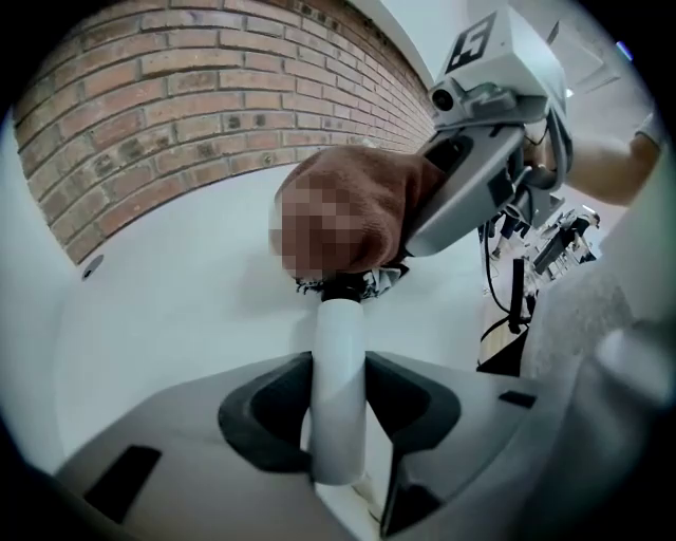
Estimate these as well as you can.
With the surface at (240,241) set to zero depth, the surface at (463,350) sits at -6.6 centimeters.
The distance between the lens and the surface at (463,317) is 15.2 centimeters.
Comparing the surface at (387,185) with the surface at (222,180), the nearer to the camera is the surface at (387,185).
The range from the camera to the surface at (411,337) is 13.3 centimeters.
